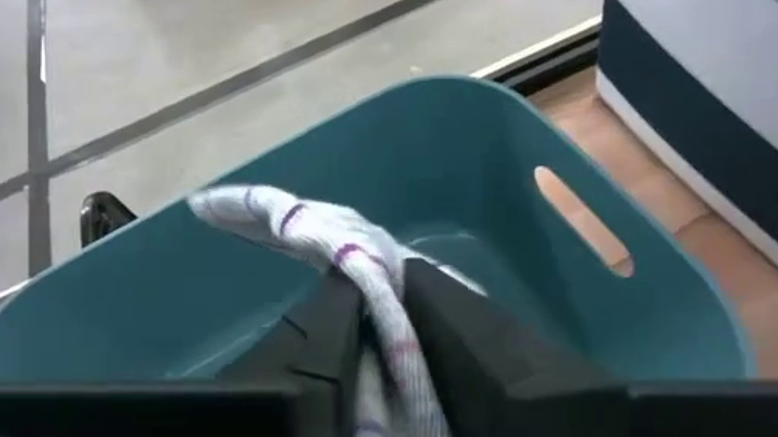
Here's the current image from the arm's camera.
Going by the picture, should the tall navy bin at (719,47) be shifted left or right to make it less off-centre?
Left.
Which side edge of the frame is the tall navy bin at (719,47) closest to: right or left?
Right.
